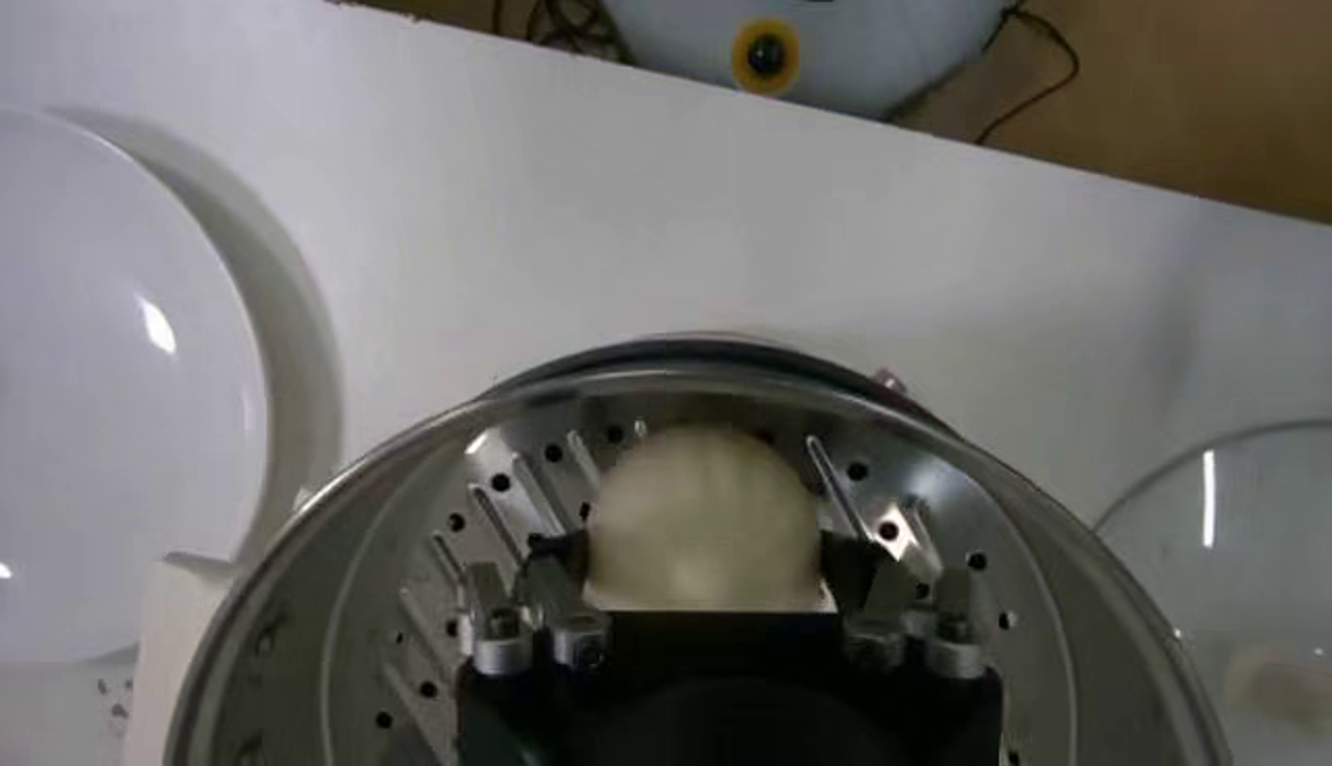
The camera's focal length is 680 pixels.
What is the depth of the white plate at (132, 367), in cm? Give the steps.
True size ≈ 27.9 cm
Edge pixels: (134, 163), (134, 642)
Apparent size = 642 - 163 = 479 px
Depth = focal length · true size / apparent size = 680 · 27.9 / 479 = 39.6 cm
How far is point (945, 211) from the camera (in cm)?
36.8
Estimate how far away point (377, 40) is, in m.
0.370
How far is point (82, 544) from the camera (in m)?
0.415
